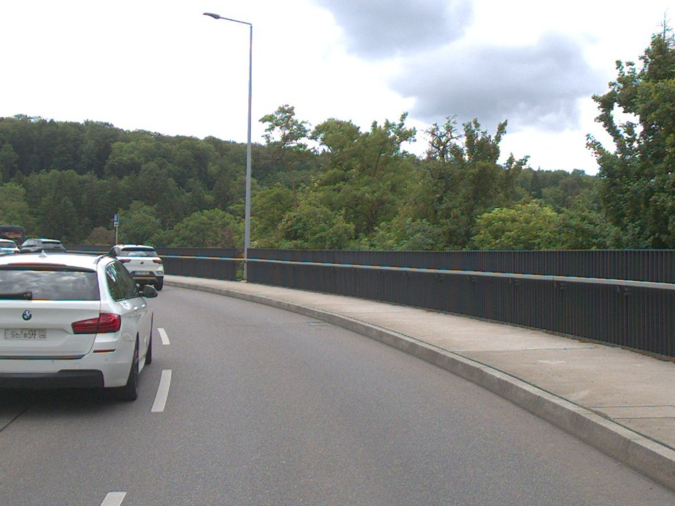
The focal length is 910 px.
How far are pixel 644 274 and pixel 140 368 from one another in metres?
6.83

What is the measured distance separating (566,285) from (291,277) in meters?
18.4

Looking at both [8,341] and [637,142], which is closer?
[8,341]

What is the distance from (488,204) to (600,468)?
826 inches

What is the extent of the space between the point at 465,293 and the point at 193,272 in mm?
25383

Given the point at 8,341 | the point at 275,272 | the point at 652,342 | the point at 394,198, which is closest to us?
the point at 8,341

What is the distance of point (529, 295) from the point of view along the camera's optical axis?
633 inches

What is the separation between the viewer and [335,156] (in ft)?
155

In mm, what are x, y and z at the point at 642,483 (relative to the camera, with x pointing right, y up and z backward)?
(2018, -1455, -6065)

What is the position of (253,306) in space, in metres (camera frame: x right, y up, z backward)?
(-2.27, -1.39, -24.69)

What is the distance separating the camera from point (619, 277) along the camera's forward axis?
13009mm

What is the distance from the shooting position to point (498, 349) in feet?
40.9

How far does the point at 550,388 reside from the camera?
905 cm

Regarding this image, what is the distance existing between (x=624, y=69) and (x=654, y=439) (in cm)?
1367

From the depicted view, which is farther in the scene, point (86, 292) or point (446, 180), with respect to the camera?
point (446, 180)

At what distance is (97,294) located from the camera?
8117 millimetres

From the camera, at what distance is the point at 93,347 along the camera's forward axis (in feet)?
26.6

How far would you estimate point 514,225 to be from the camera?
921 inches

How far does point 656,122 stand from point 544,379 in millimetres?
6967

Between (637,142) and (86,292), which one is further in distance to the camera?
(637,142)

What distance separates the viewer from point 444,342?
13432 millimetres

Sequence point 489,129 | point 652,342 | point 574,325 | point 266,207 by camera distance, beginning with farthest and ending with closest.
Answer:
1. point 266,207
2. point 489,129
3. point 574,325
4. point 652,342

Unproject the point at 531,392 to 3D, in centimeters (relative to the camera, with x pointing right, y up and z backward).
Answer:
(188, -130, -891)
